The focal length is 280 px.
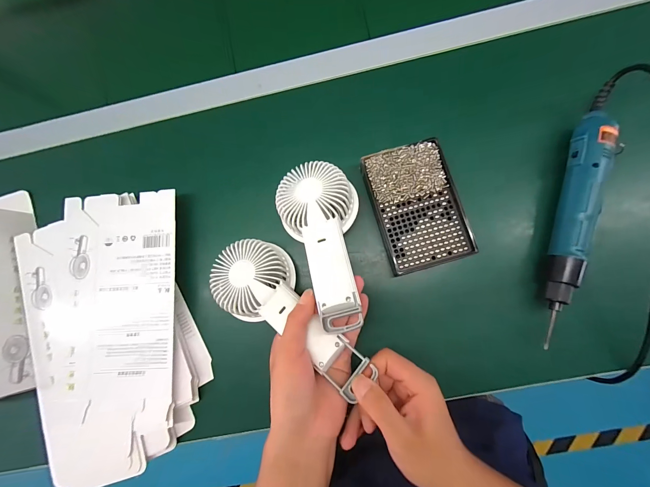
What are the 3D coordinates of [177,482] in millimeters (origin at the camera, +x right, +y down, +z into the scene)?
(-550, 895, 1054)

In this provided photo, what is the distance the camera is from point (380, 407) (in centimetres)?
23.6

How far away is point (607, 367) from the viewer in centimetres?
29.2

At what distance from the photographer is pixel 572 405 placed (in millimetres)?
1050

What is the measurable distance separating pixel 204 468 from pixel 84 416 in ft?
3.45

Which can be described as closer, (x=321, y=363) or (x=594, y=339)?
(x=321, y=363)

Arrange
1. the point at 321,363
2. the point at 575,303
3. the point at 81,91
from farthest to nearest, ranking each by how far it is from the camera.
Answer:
the point at 81,91 → the point at 575,303 → the point at 321,363

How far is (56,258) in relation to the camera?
1.091 ft

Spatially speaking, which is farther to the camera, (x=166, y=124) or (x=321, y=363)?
(x=166, y=124)

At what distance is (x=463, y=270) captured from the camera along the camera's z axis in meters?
0.35

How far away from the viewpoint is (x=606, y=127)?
0.28 metres

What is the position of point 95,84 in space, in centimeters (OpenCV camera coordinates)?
(-81.3, -56.3, 99.9)

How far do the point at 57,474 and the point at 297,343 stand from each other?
0.31 metres

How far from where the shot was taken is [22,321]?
32.3 cm

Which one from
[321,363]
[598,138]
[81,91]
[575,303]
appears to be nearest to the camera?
[321,363]

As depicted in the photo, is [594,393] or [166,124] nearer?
[166,124]

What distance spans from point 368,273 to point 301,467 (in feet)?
0.63

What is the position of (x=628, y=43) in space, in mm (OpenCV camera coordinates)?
(375, -247, 349)

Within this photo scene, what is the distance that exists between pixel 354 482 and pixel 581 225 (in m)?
0.37

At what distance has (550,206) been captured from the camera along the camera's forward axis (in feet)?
1.02

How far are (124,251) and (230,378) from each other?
0.19m

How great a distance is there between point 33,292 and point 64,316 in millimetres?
53

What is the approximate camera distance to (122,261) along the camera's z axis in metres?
0.32
